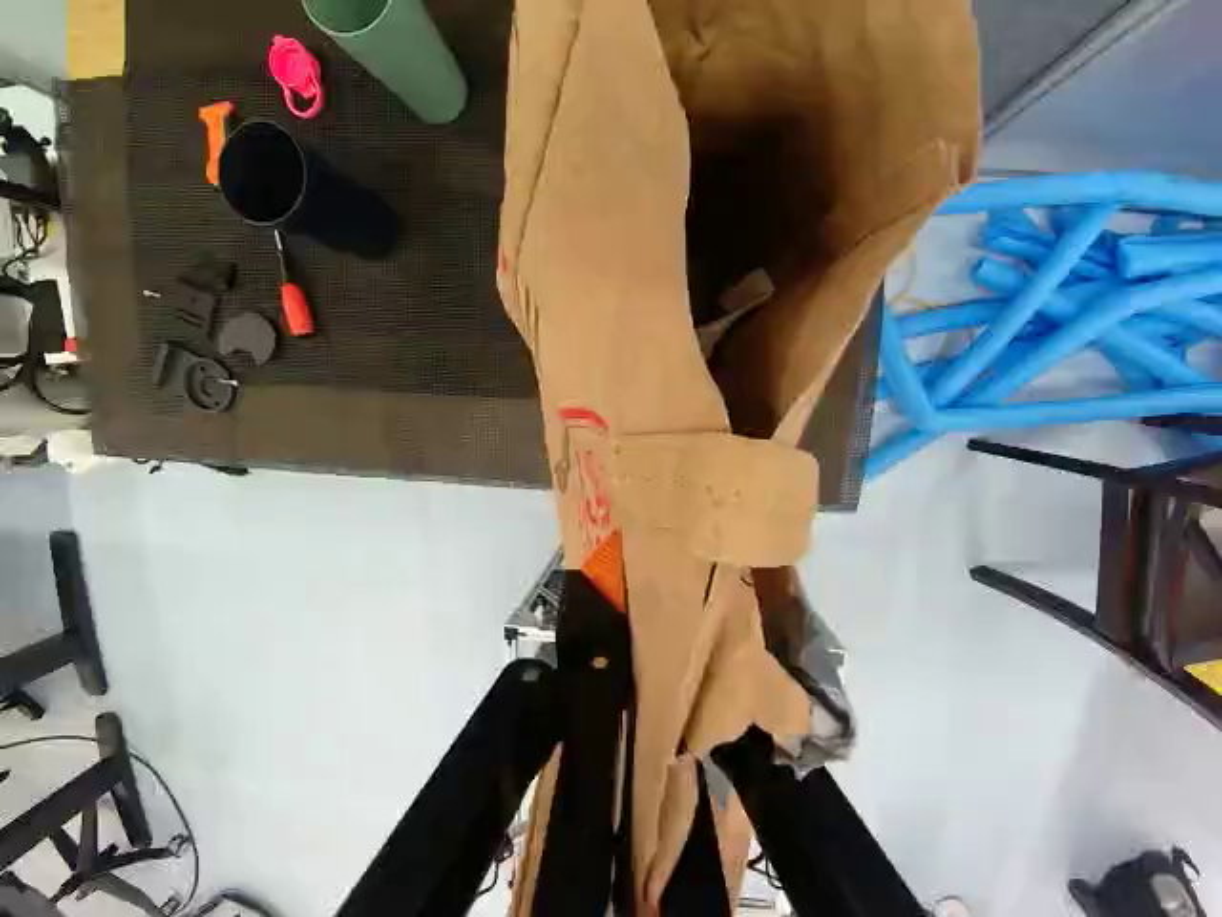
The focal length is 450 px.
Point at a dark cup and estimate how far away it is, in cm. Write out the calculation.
Location: (277, 182)
Endpoints: (284, 229), (329, 165)
Size in pixels = sqrt((329 - 284)^2 + (229 - 165)^2) = 78 px
True size ≈ 7.4 cm
Depth = focal length * true size / size in pixels = 450 * 7.4 / 78 = 42.7 cm
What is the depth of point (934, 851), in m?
1.426
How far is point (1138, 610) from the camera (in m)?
0.790
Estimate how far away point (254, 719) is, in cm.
151.6
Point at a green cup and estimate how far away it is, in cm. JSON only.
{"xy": [392, 37], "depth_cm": 38.3}
